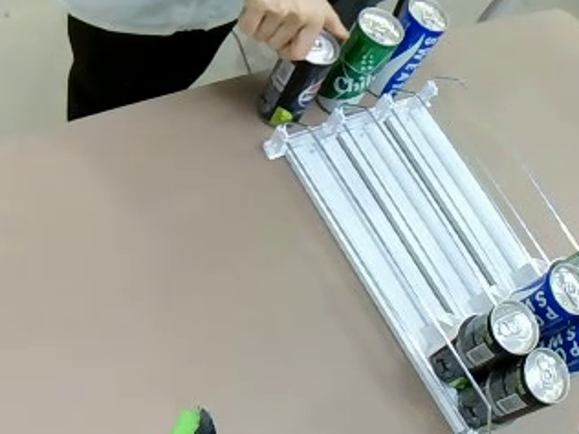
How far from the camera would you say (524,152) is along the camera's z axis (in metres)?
0.851

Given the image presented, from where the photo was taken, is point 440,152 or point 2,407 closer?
point 2,407

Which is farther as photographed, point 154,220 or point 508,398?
point 154,220

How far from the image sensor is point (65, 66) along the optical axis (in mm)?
1697

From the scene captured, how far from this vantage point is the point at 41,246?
22.77 inches

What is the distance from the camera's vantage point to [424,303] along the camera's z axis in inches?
26.69

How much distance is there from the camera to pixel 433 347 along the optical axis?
656 millimetres

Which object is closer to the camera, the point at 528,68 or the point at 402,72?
the point at 402,72

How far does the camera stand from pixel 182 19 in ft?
2.927

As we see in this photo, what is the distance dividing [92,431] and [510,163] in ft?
1.975

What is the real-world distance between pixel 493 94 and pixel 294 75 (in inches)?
14.14

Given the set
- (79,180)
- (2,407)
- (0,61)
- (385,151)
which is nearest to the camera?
(2,407)

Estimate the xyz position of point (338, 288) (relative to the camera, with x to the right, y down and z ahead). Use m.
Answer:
(0.048, 0.072, 0.662)

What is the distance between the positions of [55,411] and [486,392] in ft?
1.267

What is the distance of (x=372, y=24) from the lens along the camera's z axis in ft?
2.171

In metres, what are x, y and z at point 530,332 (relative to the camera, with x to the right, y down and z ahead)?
(0.214, 0.103, 0.560)

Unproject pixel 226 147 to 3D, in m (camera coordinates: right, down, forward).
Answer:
(-0.067, -0.073, 0.692)

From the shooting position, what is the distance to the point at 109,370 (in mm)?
549

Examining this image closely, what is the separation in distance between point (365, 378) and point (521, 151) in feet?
1.336

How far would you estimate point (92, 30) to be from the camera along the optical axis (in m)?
0.921

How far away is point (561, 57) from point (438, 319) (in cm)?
56.3

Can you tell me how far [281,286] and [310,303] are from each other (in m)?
0.033

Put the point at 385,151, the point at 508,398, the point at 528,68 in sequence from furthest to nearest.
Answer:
the point at 528,68, the point at 385,151, the point at 508,398
